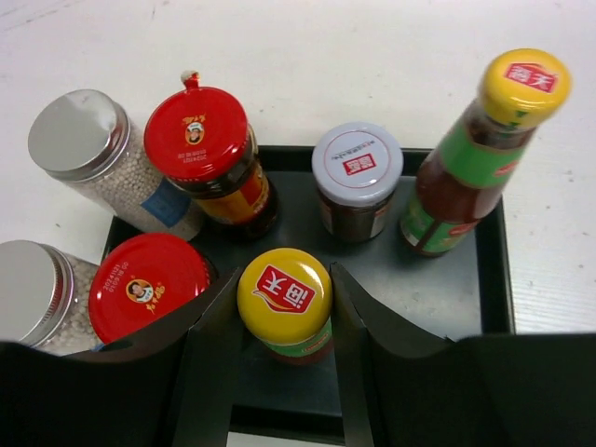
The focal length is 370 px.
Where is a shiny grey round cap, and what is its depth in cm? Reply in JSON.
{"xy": [79, 134], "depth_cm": 21.3}
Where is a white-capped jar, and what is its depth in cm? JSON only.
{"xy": [357, 157], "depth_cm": 24.8}
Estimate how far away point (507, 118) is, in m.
0.15
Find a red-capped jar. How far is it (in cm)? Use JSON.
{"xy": [199, 137], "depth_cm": 22.0}
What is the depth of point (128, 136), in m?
0.22
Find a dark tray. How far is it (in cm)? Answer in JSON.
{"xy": [456, 293], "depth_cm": 30.2}
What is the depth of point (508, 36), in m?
0.39
